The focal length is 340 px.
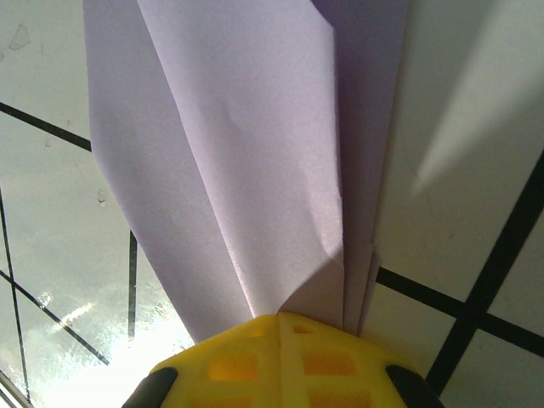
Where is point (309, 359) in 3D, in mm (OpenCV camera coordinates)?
(8, 32, 70)

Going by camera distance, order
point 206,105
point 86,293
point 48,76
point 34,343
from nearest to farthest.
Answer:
point 206,105
point 48,76
point 86,293
point 34,343

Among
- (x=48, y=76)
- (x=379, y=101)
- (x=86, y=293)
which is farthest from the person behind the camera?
(x=86, y=293)

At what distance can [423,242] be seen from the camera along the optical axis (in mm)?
68

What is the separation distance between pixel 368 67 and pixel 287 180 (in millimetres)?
29

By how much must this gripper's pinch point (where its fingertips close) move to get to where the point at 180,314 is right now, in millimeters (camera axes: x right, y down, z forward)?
(-34, 2, 23)

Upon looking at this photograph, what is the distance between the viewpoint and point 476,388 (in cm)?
7.0

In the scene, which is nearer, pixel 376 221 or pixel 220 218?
pixel 376 221

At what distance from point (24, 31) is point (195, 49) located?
3.23 inches

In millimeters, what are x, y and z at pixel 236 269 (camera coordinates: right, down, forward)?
(-10, 18, 97)

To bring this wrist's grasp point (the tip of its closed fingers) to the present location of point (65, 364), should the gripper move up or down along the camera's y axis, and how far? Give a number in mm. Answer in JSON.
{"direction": "down", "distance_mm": 50}

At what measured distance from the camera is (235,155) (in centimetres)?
8.5

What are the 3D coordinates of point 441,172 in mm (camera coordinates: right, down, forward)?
(32, -7, 63)

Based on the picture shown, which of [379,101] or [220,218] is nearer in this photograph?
[379,101]

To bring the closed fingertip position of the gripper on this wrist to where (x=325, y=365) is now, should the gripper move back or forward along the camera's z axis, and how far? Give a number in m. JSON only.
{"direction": "back", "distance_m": 0.022}

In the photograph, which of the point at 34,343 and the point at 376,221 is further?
the point at 34,343

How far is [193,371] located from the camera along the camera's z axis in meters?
0.063

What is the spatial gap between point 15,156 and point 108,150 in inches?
2.70

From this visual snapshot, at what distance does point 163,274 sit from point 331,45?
8.8 centimetres

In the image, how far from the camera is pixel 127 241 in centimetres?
12.0

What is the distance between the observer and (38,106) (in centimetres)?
12.7

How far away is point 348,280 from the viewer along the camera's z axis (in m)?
0.078

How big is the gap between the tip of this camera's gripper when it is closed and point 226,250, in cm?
2.7

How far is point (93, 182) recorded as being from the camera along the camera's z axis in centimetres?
12.2

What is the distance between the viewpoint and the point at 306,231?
0.263 feet
